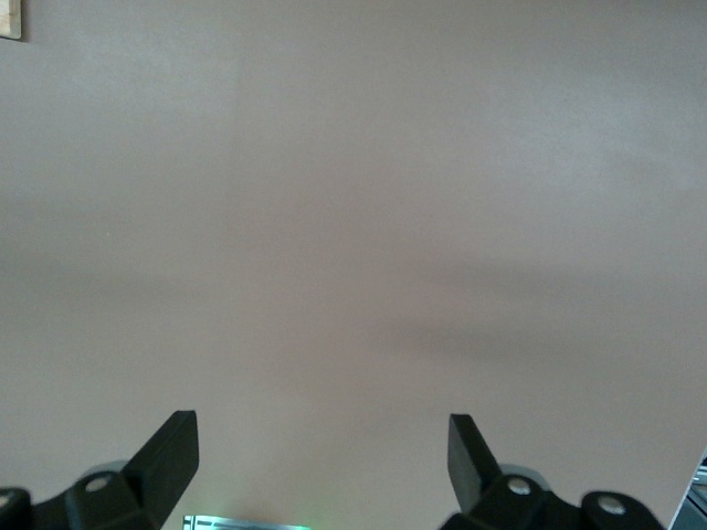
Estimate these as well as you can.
Q1. How much distance separates the camera from the point at column 78, row 135 in centimeters?
A1. 49.6 cm

Q2. Which sits closer to the camera, the point at column 20, row 423 or the point at column 285, row 130, in this frame?
A2. the point at column 285, row 130

Q3. I need to know which of the point at column 218, row 389 and the point at column 183, row 32 is farther from the camera.
A3. the point at column 218, row 389

Q4. How far does the point at column 544, row 347 lie from the point of view of this shot in centimeters?
A4. 59.4 cm

Q5. How much is the distance from the point at column 544, row 347 to the point at column 141, row 299 in centimeters?
A5. 54.6 cm

